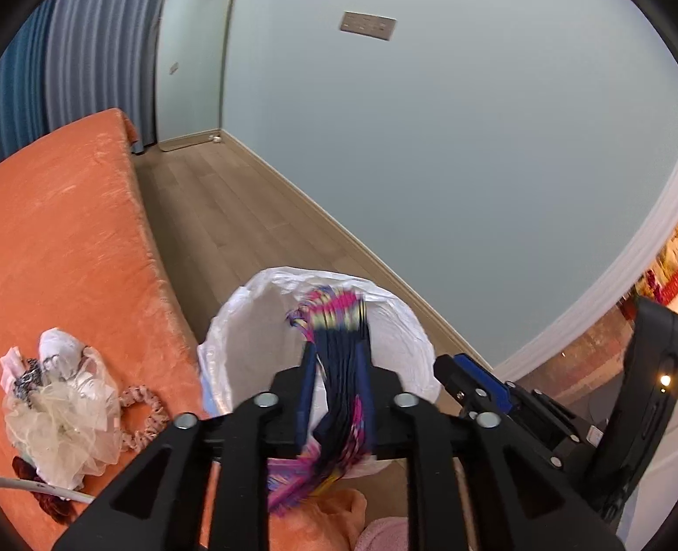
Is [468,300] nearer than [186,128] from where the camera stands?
Yes

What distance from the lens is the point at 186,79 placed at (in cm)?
121.1

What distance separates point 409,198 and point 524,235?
0.399 meters

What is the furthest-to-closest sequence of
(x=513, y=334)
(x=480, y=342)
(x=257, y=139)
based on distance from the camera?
(x=257, y=139), (x=480, y=342), (x=513, y=334)

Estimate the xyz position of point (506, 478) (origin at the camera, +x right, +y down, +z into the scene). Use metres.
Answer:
(0.042, 0.050, 0.042)

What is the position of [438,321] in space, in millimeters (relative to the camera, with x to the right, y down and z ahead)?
(379, 172, 972)

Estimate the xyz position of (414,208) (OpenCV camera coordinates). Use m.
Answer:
(0.254, -0.224, 0.865)

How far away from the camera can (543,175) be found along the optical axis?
51.8cm

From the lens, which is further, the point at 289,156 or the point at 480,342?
the point at 289,156

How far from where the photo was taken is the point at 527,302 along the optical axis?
2.235 ft

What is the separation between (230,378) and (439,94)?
841mm

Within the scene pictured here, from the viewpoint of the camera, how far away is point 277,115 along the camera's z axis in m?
1.159

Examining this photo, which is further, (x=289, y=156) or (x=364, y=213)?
(x=289, y=156)

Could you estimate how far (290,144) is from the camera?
1.184 metres

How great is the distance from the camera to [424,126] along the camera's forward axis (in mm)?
708

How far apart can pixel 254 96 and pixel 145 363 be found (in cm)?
150.1

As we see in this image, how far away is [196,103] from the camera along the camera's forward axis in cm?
138.9

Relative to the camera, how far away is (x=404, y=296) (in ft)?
3.339

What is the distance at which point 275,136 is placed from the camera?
123.4cm

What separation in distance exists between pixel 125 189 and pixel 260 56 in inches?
45.85

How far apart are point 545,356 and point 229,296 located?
107.3 cm

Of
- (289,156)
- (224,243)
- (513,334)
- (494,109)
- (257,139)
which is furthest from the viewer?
(257,139)

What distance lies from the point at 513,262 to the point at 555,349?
12.33 inches
